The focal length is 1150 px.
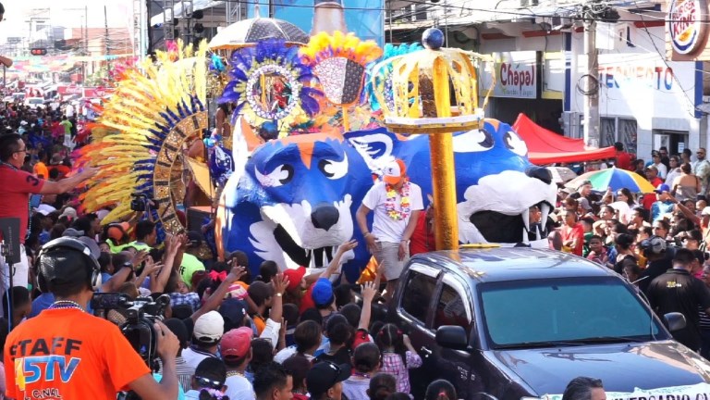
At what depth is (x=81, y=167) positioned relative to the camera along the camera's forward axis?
1332 centimetres

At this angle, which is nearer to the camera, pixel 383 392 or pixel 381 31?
pixel 383 392

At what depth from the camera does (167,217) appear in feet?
40.8

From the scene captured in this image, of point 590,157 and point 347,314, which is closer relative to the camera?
point 347,314

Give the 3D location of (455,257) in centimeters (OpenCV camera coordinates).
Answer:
(65, 37, 738)

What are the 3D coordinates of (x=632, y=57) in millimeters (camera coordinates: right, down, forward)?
(6254, -3194, 25828)

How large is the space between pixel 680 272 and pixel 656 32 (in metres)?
17.5

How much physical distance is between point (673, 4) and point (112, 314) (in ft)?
50.4

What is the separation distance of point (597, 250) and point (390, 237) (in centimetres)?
224

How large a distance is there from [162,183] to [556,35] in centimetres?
1983

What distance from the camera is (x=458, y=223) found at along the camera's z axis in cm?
1009

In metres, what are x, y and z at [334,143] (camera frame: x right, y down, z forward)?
(-0.19, -0.51, 10.42)

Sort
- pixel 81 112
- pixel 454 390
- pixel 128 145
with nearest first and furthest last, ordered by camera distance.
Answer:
pixel 454 390 → pixel 128 145 → pixel 81 112

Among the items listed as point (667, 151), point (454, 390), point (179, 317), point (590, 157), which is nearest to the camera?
point (454, 390)

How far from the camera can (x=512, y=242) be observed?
10578mm

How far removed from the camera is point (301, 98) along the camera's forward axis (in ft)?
38.5

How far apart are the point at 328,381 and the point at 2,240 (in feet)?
7.95

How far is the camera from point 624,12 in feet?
82.9

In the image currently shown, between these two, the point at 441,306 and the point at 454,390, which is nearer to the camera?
the point at 454,390

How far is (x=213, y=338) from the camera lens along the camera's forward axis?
20.1 ft

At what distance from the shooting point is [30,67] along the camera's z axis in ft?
207

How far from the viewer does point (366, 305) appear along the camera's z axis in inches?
286

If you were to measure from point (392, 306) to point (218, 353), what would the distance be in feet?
5.81
